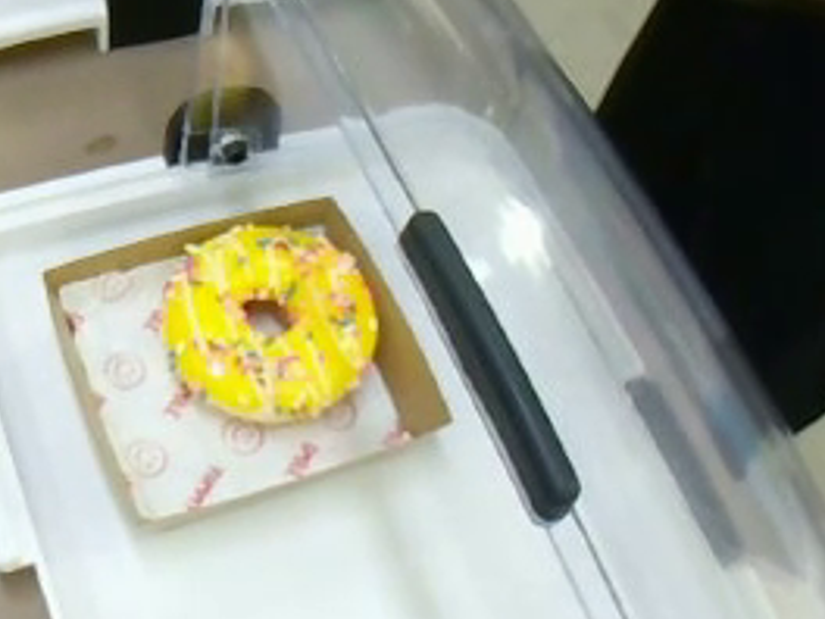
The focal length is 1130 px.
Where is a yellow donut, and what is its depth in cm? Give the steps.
Location: (267, 376)
Endpoints: (164, 323), (376, 323)
Size in the image = 376 - 164 = 212 px
Actual size ≈ 9.3 cm
Distance = focal length · actual size / size in the image = 1130 · 9.3 / 212 = 49.6 cm
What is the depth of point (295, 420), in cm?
48.0
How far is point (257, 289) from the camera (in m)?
0.494
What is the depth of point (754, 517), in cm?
31.3
